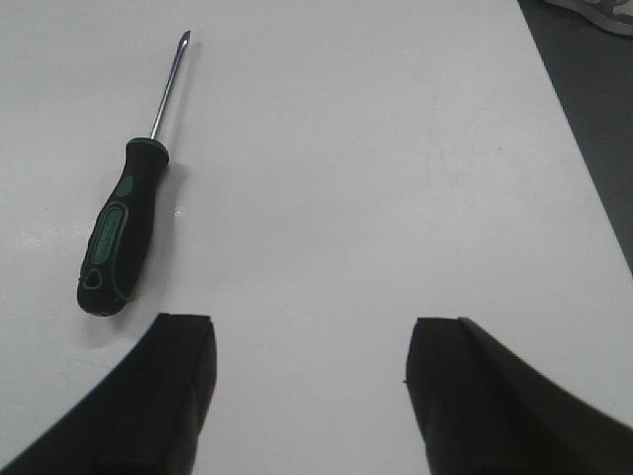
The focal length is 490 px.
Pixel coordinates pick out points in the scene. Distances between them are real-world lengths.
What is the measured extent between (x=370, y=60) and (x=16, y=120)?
254mm

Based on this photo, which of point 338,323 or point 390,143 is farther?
point 390,143

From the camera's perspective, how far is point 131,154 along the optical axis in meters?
0.30

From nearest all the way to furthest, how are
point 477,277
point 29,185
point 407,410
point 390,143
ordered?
point 407,410 → point 477,277 → point 390,143 → point 29,185

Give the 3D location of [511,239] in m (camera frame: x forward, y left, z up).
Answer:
(0.265, -0.103, -0.009)

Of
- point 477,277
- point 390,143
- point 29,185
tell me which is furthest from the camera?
point 29,185

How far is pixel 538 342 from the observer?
24.3cm

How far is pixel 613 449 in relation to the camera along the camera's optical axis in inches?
2.58

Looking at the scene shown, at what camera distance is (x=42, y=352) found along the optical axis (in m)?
0.28

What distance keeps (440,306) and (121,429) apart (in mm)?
205

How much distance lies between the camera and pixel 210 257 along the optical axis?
0.29 metres

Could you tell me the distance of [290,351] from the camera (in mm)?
258

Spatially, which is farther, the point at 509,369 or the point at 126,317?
the point at 126,317

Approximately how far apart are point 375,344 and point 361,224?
68mm

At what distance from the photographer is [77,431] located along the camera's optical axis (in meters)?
0.07

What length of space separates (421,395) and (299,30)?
0.30 m

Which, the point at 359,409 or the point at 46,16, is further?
the point at 46,16

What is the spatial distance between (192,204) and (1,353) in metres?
0.14

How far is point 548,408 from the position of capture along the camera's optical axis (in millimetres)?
75

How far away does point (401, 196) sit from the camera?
0.28m

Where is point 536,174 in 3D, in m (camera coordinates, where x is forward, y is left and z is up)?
(0.279, -0.122, 0.027)

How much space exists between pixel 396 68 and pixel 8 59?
297 mm

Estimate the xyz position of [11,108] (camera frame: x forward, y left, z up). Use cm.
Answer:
(36.0, 22.3, 8.3)
